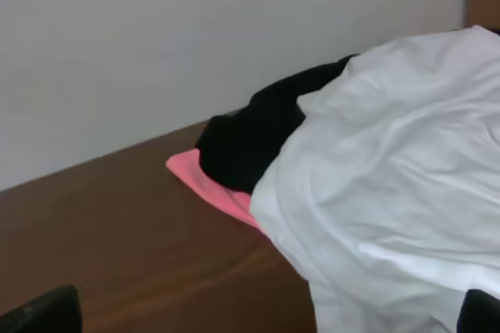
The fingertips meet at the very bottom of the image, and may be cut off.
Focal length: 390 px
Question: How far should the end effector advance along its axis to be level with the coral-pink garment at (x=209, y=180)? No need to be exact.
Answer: Still 32 centimeters.

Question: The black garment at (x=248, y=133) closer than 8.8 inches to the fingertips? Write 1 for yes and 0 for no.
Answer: 0

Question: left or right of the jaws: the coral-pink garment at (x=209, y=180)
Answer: It's left for the coral-pink garment at (x=209, y=180).

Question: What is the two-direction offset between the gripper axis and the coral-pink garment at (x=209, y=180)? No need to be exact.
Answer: Shift 7 centimeters to the left and 11 centimeters down.

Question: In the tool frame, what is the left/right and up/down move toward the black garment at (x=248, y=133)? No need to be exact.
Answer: The sideways and vertical offset from the gripper's axis to the black garment at (x=248, y=133) is 3 centimeters to the left and 7 centimeters down.

